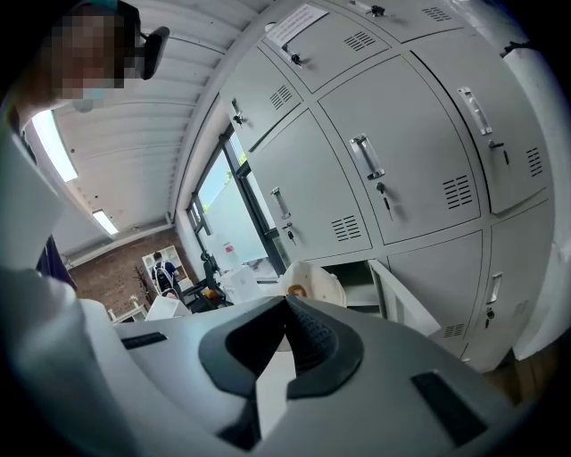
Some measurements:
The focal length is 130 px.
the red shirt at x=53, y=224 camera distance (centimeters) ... Can't see any red shirt
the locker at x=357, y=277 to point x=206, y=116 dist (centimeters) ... 213.5
